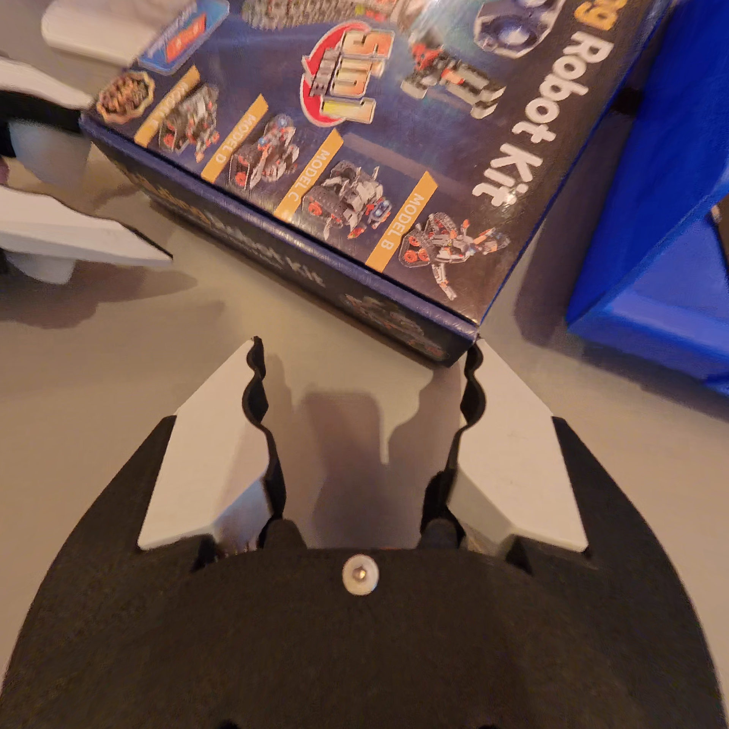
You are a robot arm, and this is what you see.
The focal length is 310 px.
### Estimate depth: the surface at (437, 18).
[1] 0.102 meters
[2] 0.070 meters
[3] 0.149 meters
[3] 0.149 meters

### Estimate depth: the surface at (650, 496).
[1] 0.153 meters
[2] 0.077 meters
[1] 0.153 meters

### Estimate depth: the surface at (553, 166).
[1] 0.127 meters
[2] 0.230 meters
[1] 0.127 meters

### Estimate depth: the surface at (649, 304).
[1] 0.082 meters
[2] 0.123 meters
[2] 0.123 meters

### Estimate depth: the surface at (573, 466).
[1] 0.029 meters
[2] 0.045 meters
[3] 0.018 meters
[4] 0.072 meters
[4] 0.072 meters

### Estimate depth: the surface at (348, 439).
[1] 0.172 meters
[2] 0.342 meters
[1] 0.172 meters

